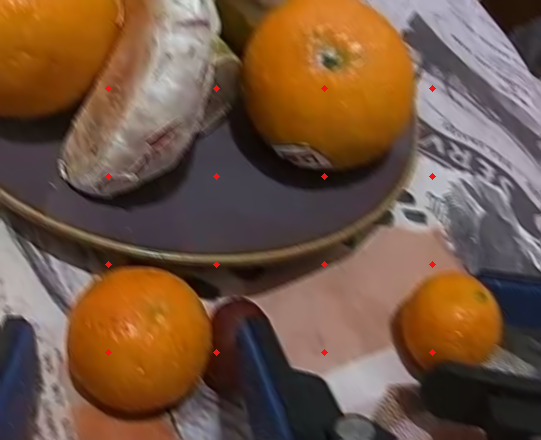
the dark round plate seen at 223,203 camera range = 17.0 cm
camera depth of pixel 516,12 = 186.0 cm
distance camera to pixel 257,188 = 17.9 cm
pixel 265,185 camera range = 18.1 cm
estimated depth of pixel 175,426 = 12.7 cm
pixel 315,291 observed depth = 16.4 cm
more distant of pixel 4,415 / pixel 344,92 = Pixel 344,92
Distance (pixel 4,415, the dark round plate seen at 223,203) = 10.4 cm
